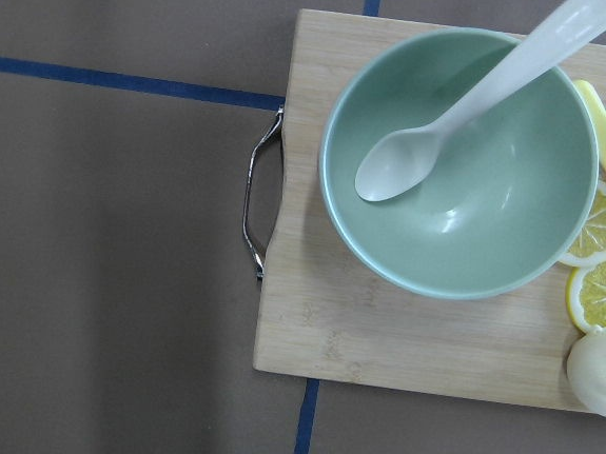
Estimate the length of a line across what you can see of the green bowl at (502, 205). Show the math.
Real span: about 13.5 cm
Edge pixels: (346, 89), (571, 241)
Span in the image = sqrt((571 - 346)^2 + (241 - 89)^2) = 272 px
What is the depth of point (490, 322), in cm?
32.1
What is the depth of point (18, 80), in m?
0.332
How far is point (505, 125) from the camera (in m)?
0.275
